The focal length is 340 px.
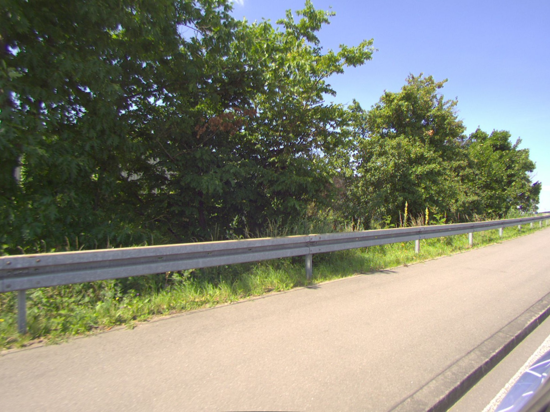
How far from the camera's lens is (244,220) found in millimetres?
11302

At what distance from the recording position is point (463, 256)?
862 cm

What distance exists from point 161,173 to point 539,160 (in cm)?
4653

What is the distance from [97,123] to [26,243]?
7.30 feet

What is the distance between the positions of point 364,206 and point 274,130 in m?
5.93

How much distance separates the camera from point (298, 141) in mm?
10923

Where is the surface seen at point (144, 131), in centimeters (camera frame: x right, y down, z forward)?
(-394, -217, 1011)

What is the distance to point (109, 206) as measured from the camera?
317 inches

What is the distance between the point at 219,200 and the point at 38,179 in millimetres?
4739

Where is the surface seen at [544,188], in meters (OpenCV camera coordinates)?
(31.33, -2.00, 40.90)

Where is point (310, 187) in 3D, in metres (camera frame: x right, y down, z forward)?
(0.95, -0.47, 9.17)

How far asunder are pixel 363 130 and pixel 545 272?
818cm

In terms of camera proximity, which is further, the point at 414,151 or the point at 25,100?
the point at 414,151

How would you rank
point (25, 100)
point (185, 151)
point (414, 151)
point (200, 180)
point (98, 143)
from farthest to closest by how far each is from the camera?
1. point (414, 151)
2. point (185, 151)
3. point (200, 180)
4. point (98, 143)
5. point (25, 100)

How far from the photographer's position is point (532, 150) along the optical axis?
3469 centimetres

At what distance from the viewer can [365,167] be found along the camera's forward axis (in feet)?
45.0

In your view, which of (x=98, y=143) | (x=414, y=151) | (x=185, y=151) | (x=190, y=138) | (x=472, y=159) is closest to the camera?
(x=98, y=143)

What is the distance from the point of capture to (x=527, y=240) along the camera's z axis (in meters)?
13.1

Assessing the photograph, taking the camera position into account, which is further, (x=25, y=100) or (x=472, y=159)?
(x=472, y=159)

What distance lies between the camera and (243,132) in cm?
987

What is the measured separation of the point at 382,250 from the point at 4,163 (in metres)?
7.67

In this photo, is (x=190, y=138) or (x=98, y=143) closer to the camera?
(x=98, y=143)

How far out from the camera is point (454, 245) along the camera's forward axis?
33.0ft
